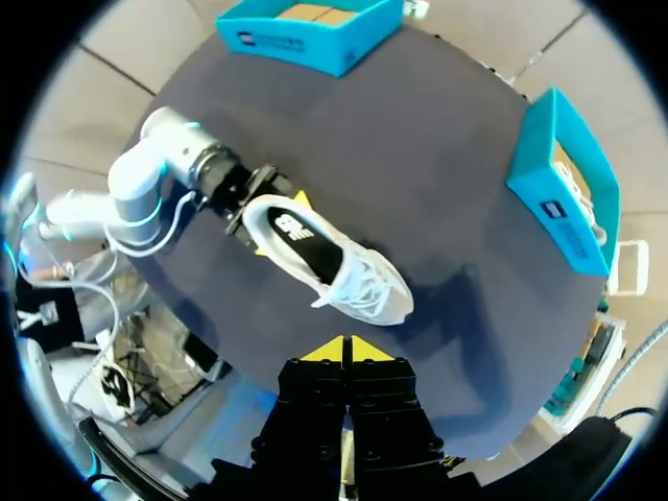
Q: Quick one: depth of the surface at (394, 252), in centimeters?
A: 37.0 cm
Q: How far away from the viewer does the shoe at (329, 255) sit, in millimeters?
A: 327 mm
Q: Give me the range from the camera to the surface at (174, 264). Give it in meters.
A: 0.375 m
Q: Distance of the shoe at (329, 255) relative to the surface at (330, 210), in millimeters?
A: 86 mm
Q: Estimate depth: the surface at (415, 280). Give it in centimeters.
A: 37.3 cm
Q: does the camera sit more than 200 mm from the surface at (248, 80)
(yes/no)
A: yes
